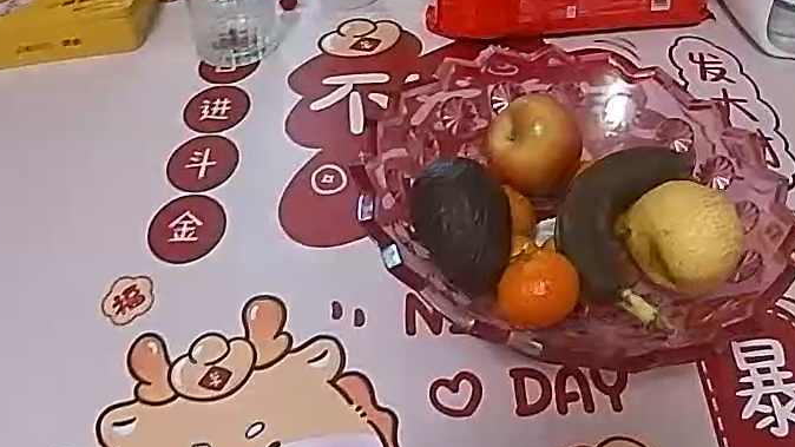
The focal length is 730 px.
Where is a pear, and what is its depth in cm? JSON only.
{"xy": [681, 230], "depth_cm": 37.6}
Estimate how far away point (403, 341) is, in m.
0.43
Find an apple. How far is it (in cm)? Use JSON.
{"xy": [537, 135], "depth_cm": 44.4}
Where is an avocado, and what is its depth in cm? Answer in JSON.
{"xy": [458, 203], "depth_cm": 39.5}
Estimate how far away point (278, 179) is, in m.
0.52
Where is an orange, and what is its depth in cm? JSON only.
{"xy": [537, 294], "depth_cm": 37.8}
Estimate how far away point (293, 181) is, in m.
0.52
